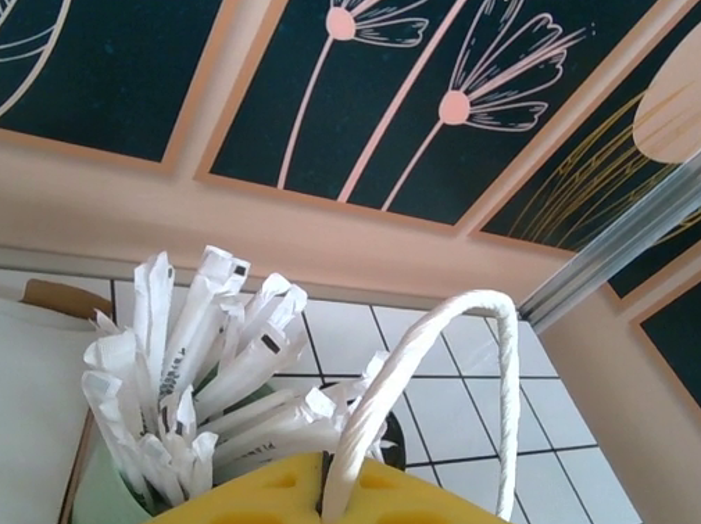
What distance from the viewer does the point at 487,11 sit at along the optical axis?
45.2 cm

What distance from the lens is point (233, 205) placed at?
526mm

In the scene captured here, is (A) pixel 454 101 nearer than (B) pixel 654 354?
Yes

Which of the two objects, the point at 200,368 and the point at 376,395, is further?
the point at 200,368

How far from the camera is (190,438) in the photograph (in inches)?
8.38

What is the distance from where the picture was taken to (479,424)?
24.58 inches

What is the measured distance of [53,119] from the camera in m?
0.403

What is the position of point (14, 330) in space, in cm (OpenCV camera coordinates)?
(-24.1, 4.9, 37.8)

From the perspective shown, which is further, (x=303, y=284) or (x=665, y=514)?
(x=665, y=514)

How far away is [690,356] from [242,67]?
2.117 feet

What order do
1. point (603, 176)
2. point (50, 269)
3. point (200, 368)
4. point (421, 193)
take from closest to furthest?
1. point (200, 368)
2. point (50, 269)
3. point (421, 193)
4. point (603, 176)

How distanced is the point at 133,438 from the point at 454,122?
16.68 inches

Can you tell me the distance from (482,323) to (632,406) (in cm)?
22.8

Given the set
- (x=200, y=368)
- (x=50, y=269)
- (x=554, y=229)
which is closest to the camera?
(x=200, y=368)

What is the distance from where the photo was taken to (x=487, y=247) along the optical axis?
72.0 centimetres

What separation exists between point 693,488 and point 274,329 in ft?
2.207

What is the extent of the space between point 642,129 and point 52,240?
628 millimetres

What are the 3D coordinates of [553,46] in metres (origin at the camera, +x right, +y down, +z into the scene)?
(0.179, -0.191, 0.501)

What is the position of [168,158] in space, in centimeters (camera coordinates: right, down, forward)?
(-15.5, -8.8, 46.3)

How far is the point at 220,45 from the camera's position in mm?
403

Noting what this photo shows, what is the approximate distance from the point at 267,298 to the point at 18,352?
210 mm

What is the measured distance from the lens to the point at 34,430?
1.121 feet

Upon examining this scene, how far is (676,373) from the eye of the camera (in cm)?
71.5
